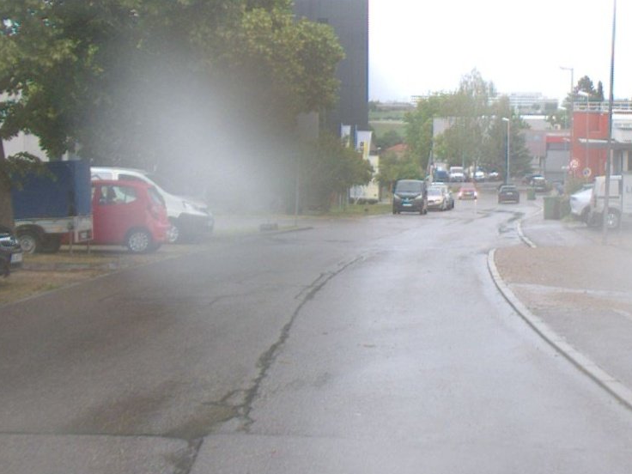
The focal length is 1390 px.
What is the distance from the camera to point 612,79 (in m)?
37.8

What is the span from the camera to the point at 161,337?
580 inches

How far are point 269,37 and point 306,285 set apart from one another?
41.6 feet

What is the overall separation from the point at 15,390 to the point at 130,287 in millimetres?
10833

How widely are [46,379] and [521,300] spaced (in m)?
9.82

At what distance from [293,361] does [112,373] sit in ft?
5.76

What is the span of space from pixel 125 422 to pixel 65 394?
4.81 feet

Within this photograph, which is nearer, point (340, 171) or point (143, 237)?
point (143, 237)

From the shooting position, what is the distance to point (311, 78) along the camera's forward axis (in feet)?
128

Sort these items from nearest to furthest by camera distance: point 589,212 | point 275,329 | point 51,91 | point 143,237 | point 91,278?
1. point 275,329
2. point 91,278
3. point 51,91
4. point 143,237
5. point 589,212

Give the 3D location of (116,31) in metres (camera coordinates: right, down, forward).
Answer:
(-4.02, -3.98, 28.30)

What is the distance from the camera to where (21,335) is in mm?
14656

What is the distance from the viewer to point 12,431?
918 cm

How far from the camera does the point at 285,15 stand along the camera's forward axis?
123ft

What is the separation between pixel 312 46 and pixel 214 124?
3470mm

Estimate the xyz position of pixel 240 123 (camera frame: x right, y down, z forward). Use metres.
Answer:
(-1.90, -2.73, 34.92)

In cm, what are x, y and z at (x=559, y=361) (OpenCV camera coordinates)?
(237, 115, 1338)

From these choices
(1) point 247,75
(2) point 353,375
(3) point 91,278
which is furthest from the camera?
(1) point 247,75

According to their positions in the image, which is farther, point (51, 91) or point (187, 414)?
point (51, 91)

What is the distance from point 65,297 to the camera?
19606 mm

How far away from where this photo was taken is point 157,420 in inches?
367

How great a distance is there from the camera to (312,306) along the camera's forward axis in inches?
744

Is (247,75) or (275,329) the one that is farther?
(247,75)
